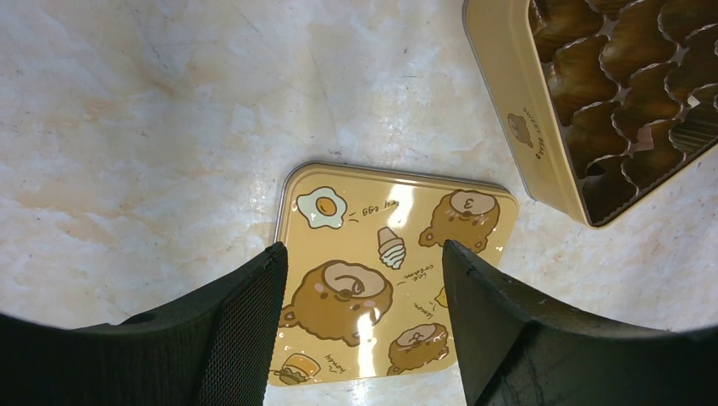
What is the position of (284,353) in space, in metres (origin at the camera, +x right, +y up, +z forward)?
(-0.060, -0.113, 0.275)

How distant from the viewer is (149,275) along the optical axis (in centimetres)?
23.5

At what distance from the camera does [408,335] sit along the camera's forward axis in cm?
30.9

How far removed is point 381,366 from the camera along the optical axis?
0.31m

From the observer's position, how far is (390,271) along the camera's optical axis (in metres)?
0.28

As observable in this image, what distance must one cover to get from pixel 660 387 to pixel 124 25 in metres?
0.24

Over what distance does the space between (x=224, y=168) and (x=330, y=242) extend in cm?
8.3

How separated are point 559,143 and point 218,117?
0.667 feet

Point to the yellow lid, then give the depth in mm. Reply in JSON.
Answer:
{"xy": [398, 245], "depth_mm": 269}

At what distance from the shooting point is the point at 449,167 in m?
0.27

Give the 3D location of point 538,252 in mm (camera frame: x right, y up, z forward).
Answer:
(160, -46, 335)

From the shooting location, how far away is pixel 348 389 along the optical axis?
1.087 ft

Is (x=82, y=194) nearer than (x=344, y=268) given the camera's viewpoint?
Yes

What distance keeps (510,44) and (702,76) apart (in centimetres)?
15.1

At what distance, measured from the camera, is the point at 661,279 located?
415 mm

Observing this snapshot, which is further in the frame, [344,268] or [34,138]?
[344,268]

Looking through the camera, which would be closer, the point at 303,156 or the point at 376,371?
the point at 303,156

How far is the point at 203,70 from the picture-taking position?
0.654 feet
